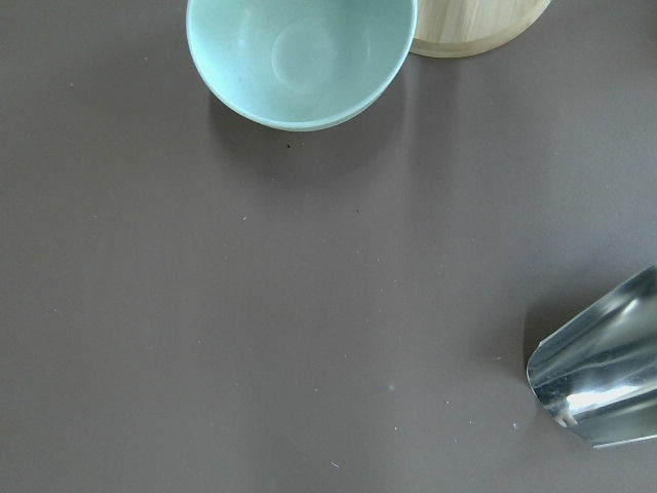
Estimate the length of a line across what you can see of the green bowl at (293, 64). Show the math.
True size ~ 12.1 cm
Edges: (195, 65), (400, 65)
Size in pixels = 400 - 195 = 205 px
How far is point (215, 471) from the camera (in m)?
0.326
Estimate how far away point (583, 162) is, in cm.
31.2
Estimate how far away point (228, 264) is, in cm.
33.3
